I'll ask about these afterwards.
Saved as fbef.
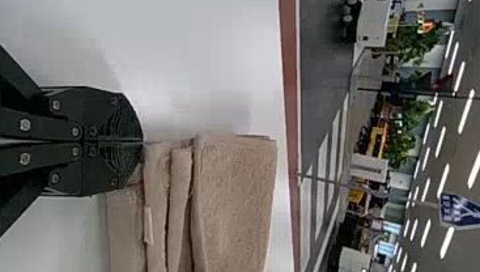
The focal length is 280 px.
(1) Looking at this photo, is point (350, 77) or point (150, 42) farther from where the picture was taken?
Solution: Point (350, 77).
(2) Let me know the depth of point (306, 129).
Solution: 384cm.
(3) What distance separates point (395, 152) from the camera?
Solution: 931cm.
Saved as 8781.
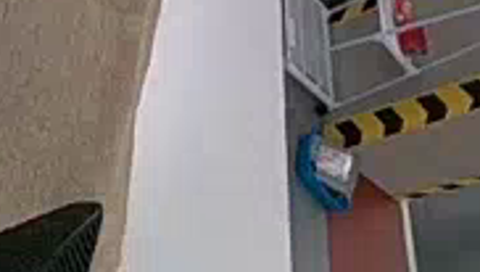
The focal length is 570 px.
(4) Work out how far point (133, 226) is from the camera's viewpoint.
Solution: 35cm.
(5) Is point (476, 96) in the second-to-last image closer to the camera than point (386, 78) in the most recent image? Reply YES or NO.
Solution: NO.
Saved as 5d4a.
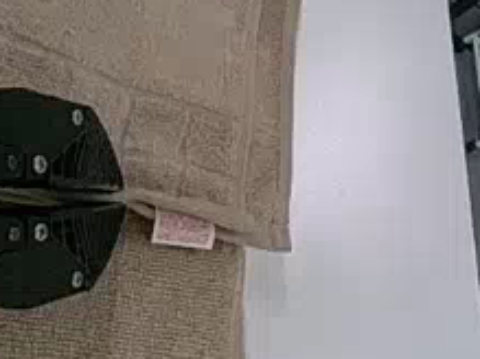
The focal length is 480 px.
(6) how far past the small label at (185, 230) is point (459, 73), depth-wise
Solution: 175cm.
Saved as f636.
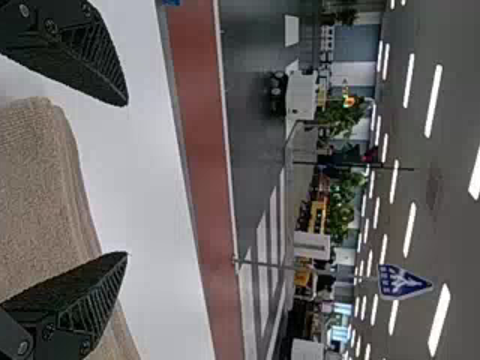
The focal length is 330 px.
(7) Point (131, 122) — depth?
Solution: 39cm.
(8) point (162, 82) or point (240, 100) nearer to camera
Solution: Point (162, 82).
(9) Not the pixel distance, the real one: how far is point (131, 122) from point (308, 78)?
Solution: 488cm.
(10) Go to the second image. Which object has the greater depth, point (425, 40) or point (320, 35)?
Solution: Point (320, 35).
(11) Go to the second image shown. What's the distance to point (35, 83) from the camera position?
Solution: 30cm.
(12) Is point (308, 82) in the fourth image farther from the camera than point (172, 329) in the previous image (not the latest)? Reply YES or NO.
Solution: YES.
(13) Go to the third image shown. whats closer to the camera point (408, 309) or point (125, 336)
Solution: Point (125, 336).
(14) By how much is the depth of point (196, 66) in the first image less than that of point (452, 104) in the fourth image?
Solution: 447cm.
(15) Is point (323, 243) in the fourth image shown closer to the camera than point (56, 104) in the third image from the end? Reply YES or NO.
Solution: NO.
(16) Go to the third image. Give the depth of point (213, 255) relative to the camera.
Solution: 23cm.
